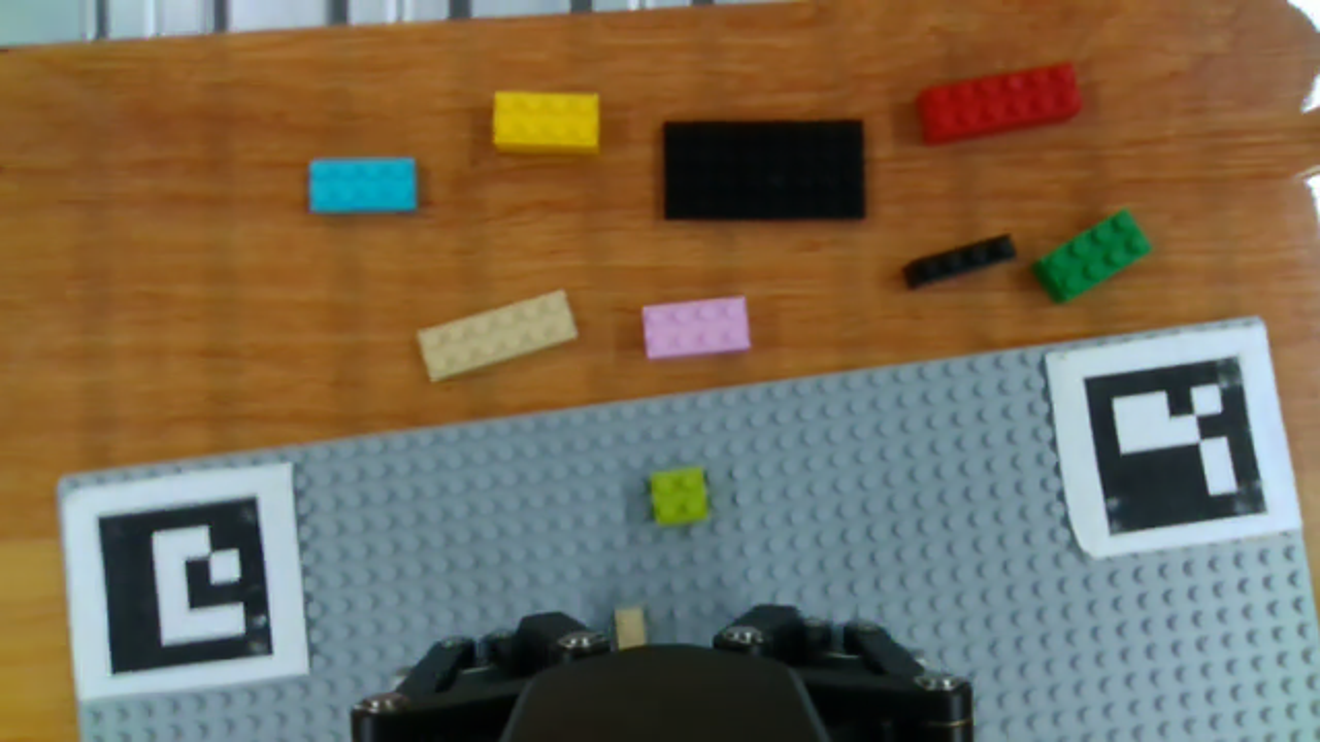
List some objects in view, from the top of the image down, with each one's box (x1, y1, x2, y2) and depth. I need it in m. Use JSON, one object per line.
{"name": "red lego brick", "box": [918, 64, 1083, 144], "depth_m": 0.293}
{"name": "yellow lego brick", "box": [493, 91, 600, 155], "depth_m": 0.291}
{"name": "black lego brick", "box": [664, 120, 866, 221], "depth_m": 0.297}
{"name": "blue lego brick", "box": [309, 159, 419, 214], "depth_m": 0.295}
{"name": "lime green lego brick", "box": [1033, 210, 1151, 303], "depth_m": 0.290}
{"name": "black lego brick", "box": [903, 235, 1017, 289], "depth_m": 0.291}
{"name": "yellow lego brick", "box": [419, 291, 578, 381], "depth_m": 0.293}
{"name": "pink lego brick", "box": [644, 297, 751, 361], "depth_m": 0.288}
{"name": "black and white marker", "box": [1046, 324, 1299, 556], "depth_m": 0.293}
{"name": "gray lego baseplate", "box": [62, 348, 1320, 742], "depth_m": 0.290}
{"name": "black and white marker", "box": [62, 464, 307, 701], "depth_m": 0.288}
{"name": "lime green lego brick", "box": [650, 468, 710, 526], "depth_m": 0.282}
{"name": "beige lego brick", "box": [615, 606, 648, 649], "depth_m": 0.283}

